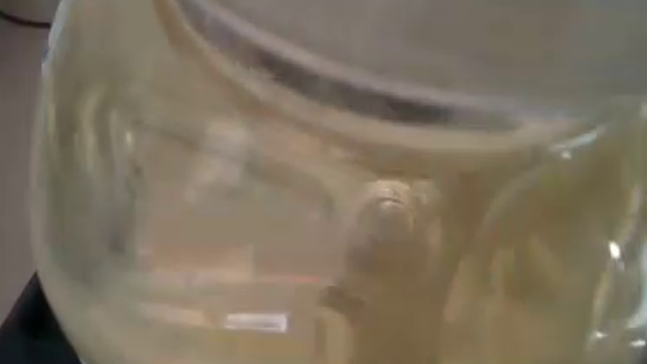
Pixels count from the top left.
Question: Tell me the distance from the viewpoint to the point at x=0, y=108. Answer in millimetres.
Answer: 376 millimetres

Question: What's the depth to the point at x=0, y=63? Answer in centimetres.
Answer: 37.1 centimetres

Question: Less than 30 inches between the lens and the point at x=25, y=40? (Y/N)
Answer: Y

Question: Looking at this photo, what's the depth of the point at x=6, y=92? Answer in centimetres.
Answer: 37.8 centimetres

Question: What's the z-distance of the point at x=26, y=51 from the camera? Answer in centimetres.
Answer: 39.3 centimetres

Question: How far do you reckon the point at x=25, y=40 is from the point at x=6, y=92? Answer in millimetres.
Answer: 43 millimetres

